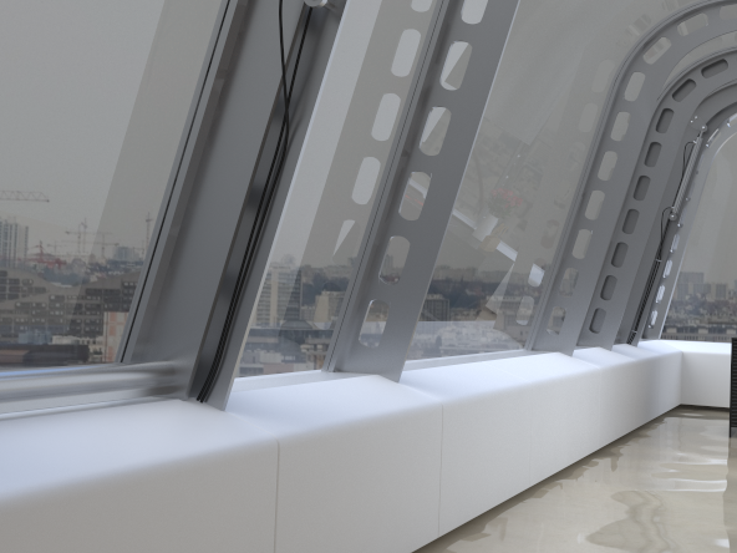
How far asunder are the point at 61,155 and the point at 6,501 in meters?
1.00

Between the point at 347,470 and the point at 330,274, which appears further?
the point at 330,274

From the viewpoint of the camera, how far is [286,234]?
13.6 feet

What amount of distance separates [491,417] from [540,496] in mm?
1019

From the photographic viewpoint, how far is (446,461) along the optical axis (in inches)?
190

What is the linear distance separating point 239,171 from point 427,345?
9.52ft

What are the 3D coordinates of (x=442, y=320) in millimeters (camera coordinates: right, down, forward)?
(409, 244, 6154)

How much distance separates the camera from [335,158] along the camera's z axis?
4313 millimetres

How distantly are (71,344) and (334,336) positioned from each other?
6.05 ft

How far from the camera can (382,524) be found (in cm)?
416

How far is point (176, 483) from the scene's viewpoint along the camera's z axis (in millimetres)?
2826

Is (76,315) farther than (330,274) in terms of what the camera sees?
No

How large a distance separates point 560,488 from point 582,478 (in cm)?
46

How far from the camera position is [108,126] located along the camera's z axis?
300 cm

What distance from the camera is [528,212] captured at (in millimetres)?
7010

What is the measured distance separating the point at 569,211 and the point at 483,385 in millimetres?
2739

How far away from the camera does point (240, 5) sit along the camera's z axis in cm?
332

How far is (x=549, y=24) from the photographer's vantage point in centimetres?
618

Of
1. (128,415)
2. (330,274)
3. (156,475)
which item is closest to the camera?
(156,475)

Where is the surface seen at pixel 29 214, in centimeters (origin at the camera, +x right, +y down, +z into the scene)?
(-88, -16, 282)

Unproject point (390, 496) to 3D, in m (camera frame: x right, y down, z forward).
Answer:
(0.08, 0.84, 4.23)

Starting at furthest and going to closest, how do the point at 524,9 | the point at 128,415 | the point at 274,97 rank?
the point at 524,9 → the point at 274,97 → the point at 128,415
